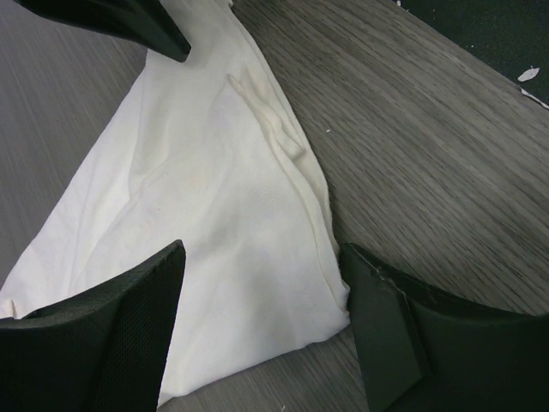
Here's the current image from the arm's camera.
In the depth comparison of the surface at (482, 143) and the surface at (193, 245), the closer one is the surface at (482, 143).
Comparing the surface at (67, 130) with the surface at (310, 41), the object at greater depth is the surface at (67, 130).
The surface at (240, 222) has a depth from the camera of eighteen centimetres.
The surface at (329, 172) is at a depth of sixteen centimetres.
Looking through the camera, the surface at (217, 307) is about twenty centimetres away.
The 3D distance between the surface at (310, 41) and the surface at (193, 245) comes to thirteen centimetres.
